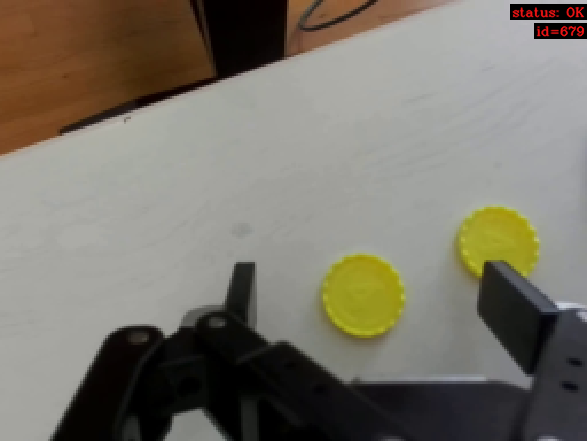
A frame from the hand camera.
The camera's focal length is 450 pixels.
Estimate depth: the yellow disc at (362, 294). Approximately 17.8 cm
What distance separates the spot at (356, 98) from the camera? Approximately 20.2 cm
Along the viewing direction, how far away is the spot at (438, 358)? Approximately 17.5 cm
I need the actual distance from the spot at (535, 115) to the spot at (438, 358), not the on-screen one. Approximately 11.6 cm
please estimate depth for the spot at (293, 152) Approximately 19.4 cm
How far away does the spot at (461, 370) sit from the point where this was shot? Approximately 17.4 cm
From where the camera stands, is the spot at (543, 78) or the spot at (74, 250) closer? The spot at (74, 250)
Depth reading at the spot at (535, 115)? Approximately 20.3 cm
